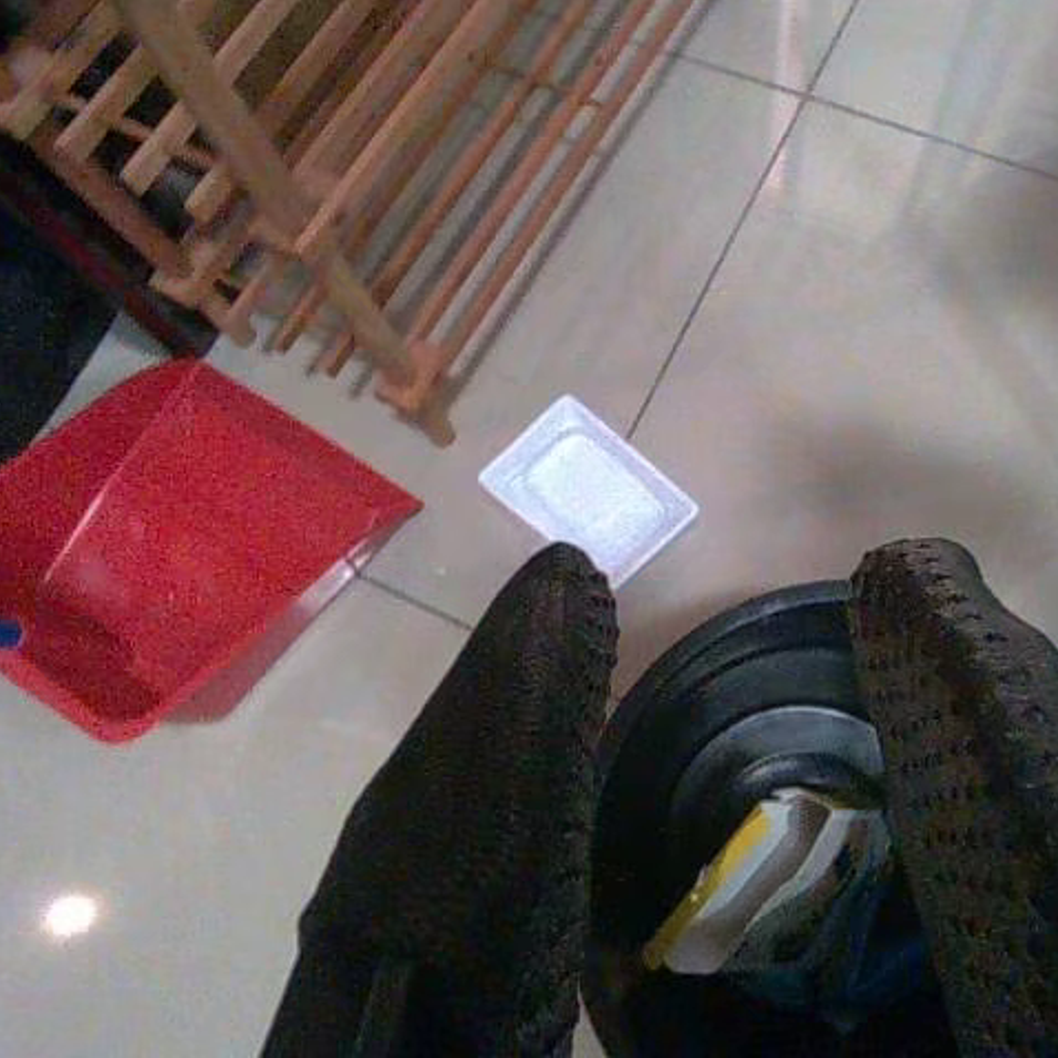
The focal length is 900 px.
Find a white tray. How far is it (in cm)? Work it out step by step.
Pixel: (589, 485)
Edge pixels: (519, 434), (658, 554)
Size in the image = √((658 − 519)² + (554 − 434)²) = 184 px
Physical size ≈ 14.7 cm
Depth = focal length × physical size / size in the image = 900 × 14.7 / 184 = 71.9 cm
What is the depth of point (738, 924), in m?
0.467
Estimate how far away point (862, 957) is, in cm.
50.0
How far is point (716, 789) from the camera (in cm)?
54.3
